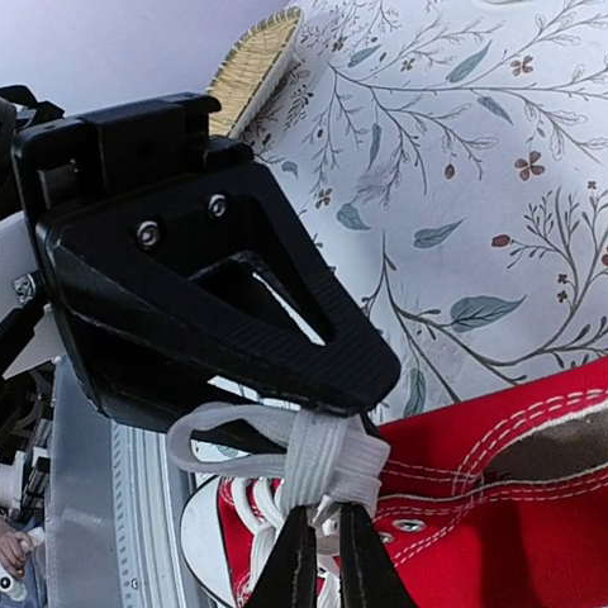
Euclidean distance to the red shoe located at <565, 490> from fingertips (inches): 2.4
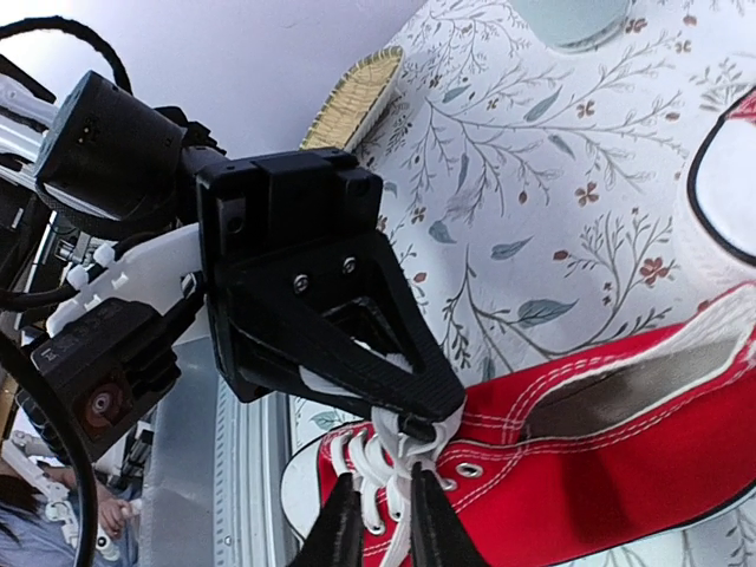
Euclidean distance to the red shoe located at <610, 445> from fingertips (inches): 2.6
